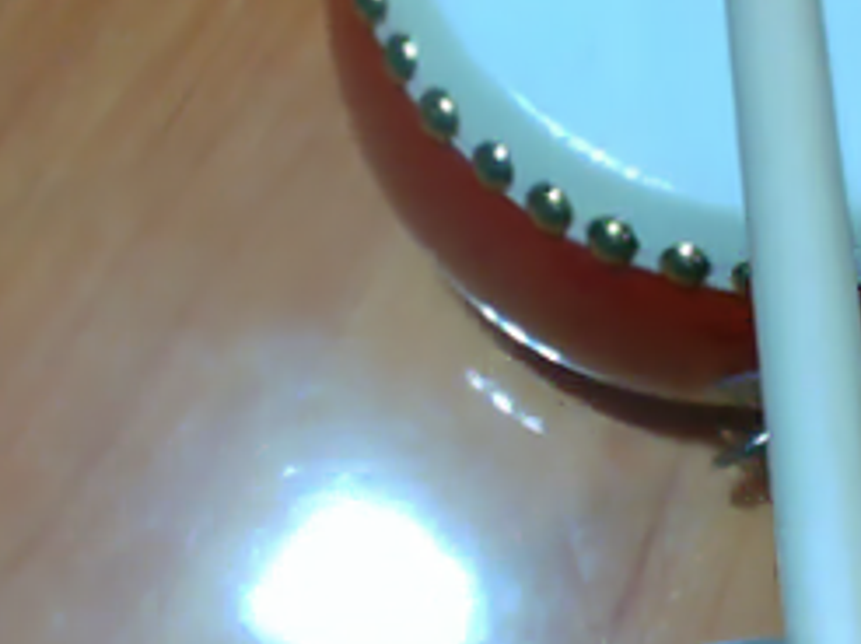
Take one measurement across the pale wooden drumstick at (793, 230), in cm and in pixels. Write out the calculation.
Physical span ≈ 1.2 cm
Opposite edges: (750, 236), (847, 223)
Span in pixels = √((847 − 750)² + (236 − 223)²) = 98 px
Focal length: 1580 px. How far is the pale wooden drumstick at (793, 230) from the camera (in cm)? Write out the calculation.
Depth = focal length × physical span / span in pixels = 1580 × 1.2 / 98 = 19.3 cm
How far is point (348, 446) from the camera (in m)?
0.378
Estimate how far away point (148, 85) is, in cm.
40.1
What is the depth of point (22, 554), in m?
0.372
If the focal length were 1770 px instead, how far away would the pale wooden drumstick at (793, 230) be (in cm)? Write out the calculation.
Depth = focal length × physical span / span in pixels = 1770 × 1.2 / 98 = 21.7 cm
